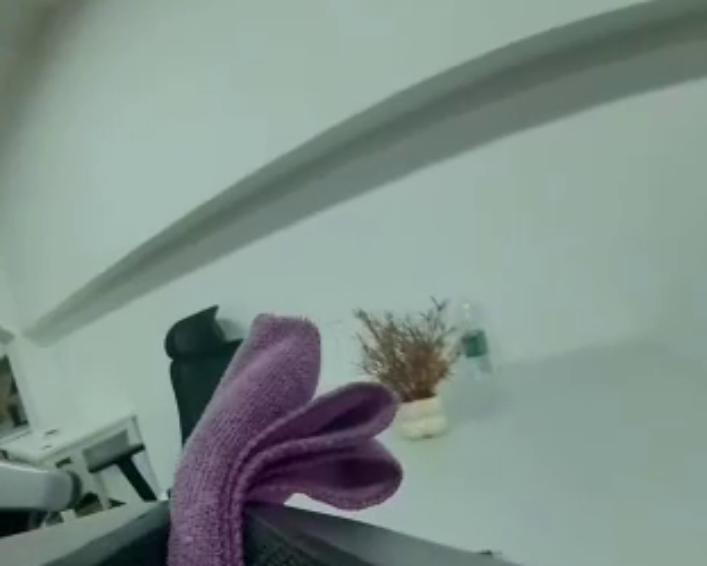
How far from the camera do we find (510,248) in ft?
3.200

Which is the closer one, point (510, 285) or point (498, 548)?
point (498, 548)

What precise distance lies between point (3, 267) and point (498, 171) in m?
3.093

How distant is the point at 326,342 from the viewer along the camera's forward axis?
1139mm

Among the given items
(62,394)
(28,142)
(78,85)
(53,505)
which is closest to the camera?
(53,505)

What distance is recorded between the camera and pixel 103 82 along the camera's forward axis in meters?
1.187

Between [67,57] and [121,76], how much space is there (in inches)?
22.55

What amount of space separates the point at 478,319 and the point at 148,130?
1.304m

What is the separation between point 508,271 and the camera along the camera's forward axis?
0.979m

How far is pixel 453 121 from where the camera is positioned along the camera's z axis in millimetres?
996

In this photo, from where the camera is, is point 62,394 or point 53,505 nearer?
point 53,505

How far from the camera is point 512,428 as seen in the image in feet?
2.073

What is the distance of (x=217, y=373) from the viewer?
1.153 metres

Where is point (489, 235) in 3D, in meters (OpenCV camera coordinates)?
(0.370, -0.130, 0.989)

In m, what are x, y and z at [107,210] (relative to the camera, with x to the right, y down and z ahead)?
(-1.033, -0.365, 1.244)

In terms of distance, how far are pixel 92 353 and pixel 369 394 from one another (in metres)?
2.147

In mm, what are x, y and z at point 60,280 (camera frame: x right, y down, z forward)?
(-1559, -67, 1417)

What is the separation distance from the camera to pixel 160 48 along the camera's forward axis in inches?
42.63

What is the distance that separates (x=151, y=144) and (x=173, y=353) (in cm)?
85.0

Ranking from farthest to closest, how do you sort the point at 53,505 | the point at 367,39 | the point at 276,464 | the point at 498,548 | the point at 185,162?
the point at 185,162 → the point at 367,39 → the point at 498,548 → the point at 53,505 → the point at 276,464

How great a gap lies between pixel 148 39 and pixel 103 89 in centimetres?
33.6

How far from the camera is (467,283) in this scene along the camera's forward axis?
39.77 inches
